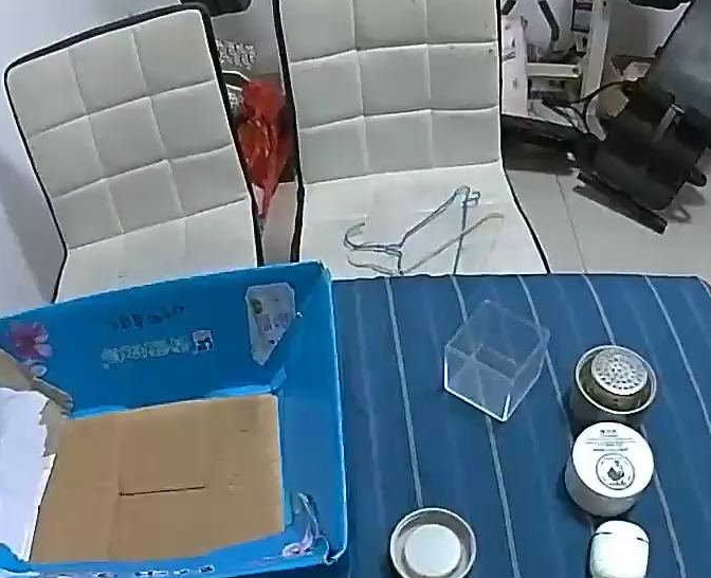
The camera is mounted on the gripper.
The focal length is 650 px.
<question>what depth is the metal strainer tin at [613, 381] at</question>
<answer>around 54.5 cm</answer>
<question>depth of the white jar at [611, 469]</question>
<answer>around 50.1 cm</answer>
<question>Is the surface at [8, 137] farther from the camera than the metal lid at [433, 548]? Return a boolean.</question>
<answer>true</answer>
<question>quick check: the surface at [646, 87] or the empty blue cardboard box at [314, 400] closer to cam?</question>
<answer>the empty blue cardboard box at [314, 400]</answer>
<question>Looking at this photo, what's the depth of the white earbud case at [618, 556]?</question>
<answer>around 46.5 cm</answer>
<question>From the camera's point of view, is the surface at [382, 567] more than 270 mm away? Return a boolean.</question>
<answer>true</answer>
